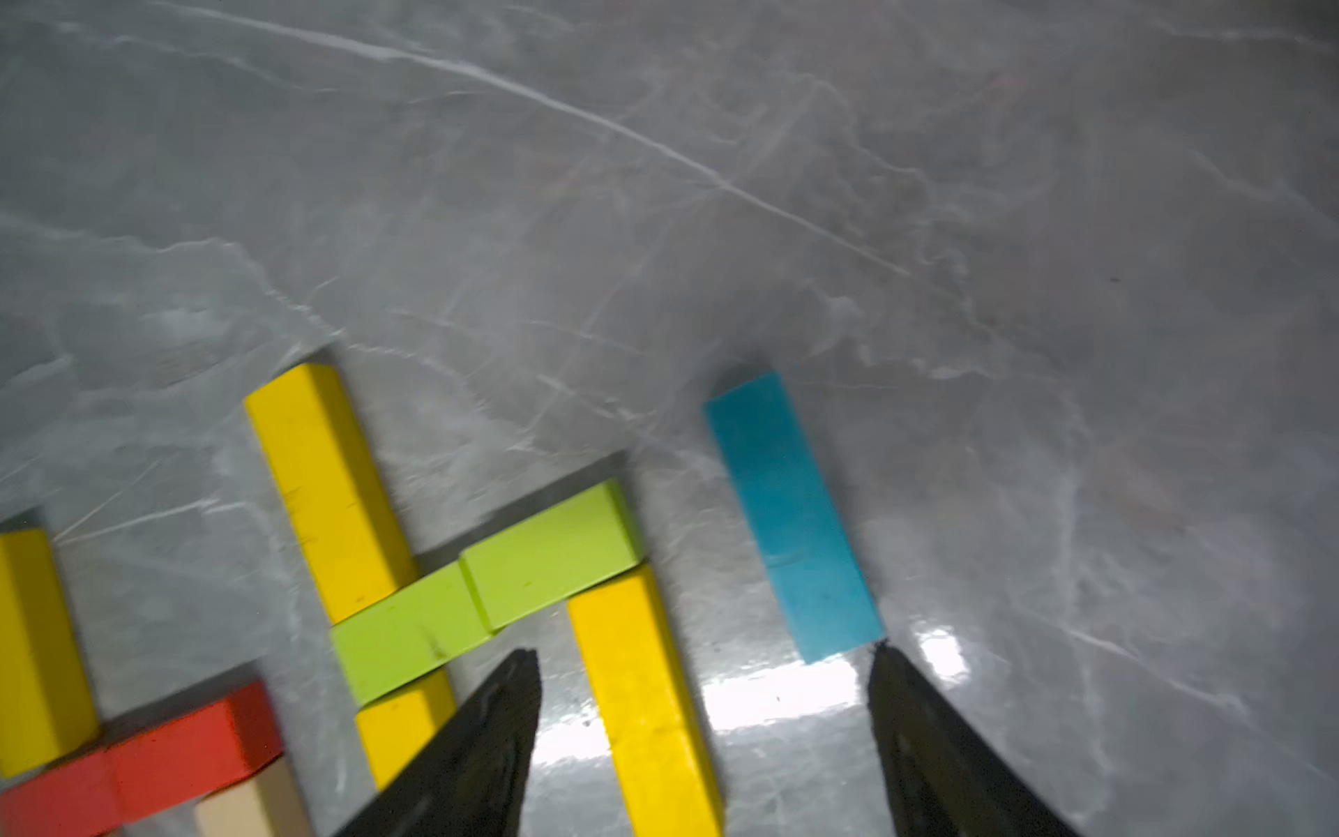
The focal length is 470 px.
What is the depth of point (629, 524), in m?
0.175
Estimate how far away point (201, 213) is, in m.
0.208
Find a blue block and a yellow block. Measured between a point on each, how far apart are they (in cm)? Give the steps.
Blue block: pixel (811, 565), depth ≈ 15.7 cm
Yellow block: pixel (662, 762), depth ≈ 16.5 cm
Difference across the image ≈ 8.4 cm
Depth difference = 16.5 - 15.7 = 0.8 cm
Distance = √(difference across the image² + depth difference²) = √(8.4² + 0.8²) = 8.4 cm
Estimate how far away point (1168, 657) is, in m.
0.156
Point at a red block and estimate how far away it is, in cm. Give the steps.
Location: (197, 754)
Edge pixels: (178, 719), (210, 791)
Apparent size = √((210 - 178)² + (791 - 719)²) = 79 px
Real size ≈ 3.0 cm
Depth = focal length · real size / apparent size = 470 · 3.0 / 79 = 17.8 cm
